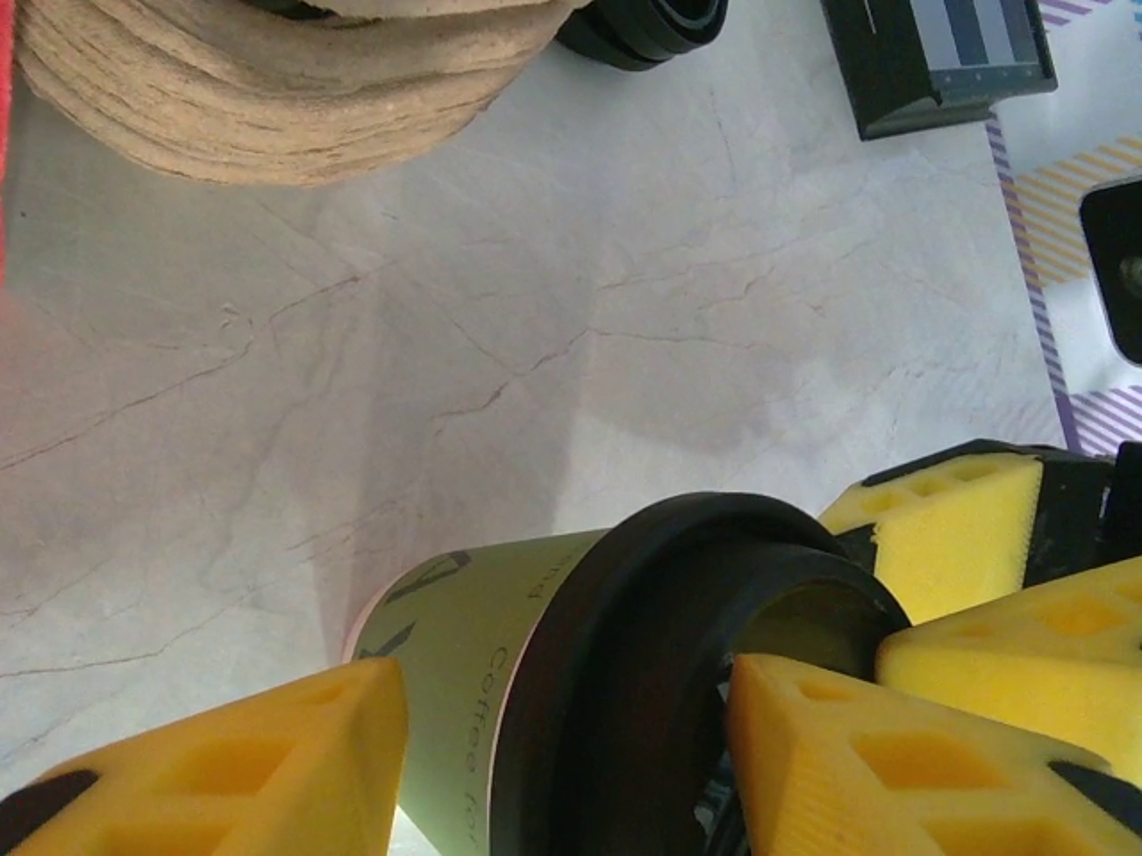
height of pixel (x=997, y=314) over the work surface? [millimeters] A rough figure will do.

0

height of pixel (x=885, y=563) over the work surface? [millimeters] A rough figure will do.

99

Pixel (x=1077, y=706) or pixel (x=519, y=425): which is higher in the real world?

pixel (x=1077, y=706)

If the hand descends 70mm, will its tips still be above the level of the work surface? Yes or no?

Yes

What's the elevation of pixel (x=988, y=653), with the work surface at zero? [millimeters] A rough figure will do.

137

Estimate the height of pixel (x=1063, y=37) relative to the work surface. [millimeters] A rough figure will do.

35

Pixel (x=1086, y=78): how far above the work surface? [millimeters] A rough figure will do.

42

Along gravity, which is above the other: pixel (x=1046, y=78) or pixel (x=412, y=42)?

pixel (x=412, y=42)

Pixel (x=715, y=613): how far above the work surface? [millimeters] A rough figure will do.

121

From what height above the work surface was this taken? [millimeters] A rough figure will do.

186

